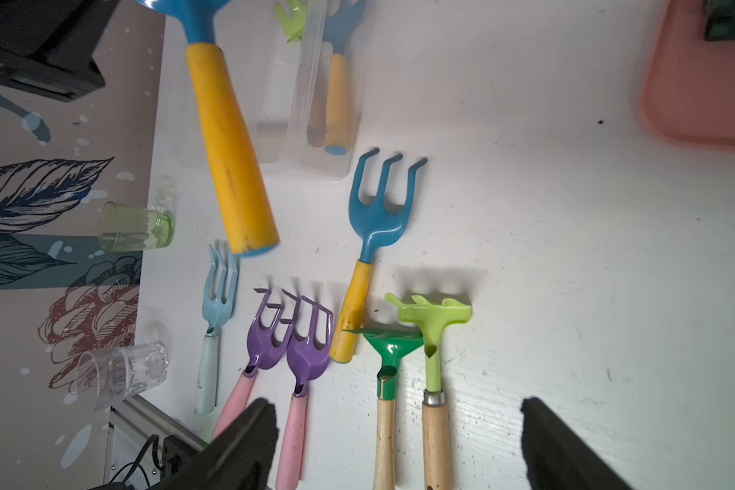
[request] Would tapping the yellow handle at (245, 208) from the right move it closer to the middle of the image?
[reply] No
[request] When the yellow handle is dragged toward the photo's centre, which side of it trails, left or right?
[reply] Left
